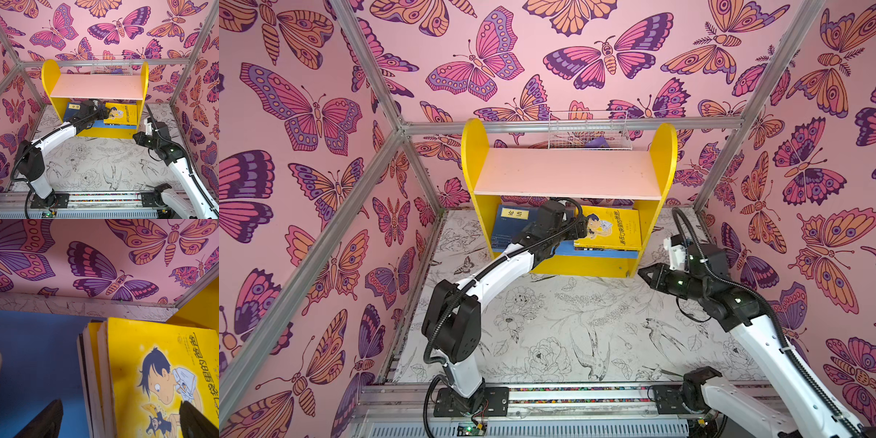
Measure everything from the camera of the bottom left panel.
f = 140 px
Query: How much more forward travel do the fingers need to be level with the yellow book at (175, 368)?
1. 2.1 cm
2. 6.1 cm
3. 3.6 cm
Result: 2
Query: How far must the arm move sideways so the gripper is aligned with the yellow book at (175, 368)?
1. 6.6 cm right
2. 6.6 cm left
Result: 1
